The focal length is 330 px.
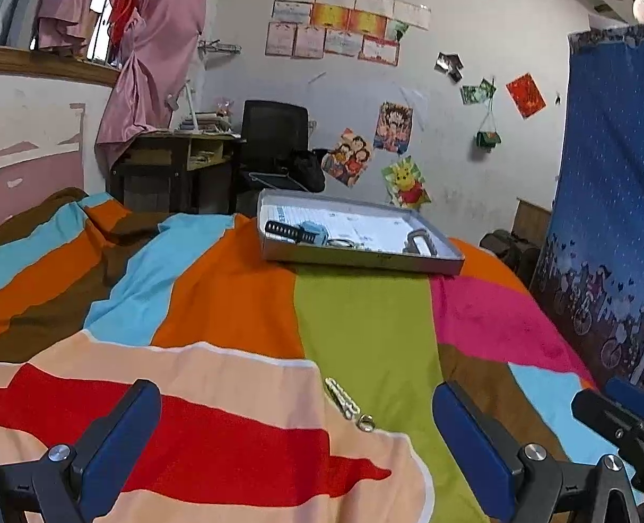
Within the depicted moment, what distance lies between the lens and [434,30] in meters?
1.917

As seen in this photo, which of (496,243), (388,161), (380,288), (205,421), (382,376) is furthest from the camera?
(388,161)

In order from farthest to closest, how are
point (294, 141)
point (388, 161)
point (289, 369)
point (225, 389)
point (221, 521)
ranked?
point (388, 161) → point (294, 141) → point (289, 369) → point (225, 389) → point (221, 521)

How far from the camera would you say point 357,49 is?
1987 mm

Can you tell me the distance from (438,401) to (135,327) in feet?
1.304

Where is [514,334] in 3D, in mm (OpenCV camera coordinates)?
(339, 119, 490)

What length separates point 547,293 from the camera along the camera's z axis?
3.852 feet

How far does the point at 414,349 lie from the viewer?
422 millimetres

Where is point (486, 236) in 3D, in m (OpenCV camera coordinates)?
(0.899, -0.152, 1.627)

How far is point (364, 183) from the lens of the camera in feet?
7.651

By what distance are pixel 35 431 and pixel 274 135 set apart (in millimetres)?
2034

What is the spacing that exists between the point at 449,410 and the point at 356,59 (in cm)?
244.9

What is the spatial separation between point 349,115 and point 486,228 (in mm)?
1399

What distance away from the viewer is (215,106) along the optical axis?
2095mm

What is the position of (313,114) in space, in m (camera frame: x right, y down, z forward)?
(-0.047, -1.043, 2.154)

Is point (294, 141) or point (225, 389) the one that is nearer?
point (225, 389)

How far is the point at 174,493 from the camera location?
0.577ft

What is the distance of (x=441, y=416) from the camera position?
9.8 cm

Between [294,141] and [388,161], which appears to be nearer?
[294,141]

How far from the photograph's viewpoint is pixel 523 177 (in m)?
2.293

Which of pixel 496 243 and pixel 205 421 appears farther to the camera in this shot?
pixel 496 243

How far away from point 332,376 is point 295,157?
163.3 centimetres

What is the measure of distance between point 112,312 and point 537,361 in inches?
26.92
